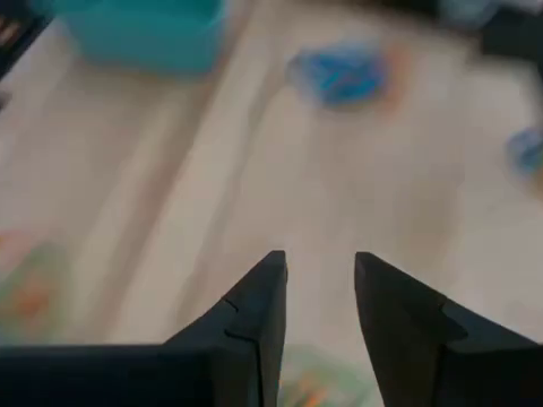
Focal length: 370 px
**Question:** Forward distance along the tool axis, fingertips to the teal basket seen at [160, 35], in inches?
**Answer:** 9 inches from the fingertips.

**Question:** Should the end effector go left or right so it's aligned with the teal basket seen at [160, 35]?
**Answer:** Hmm, left.

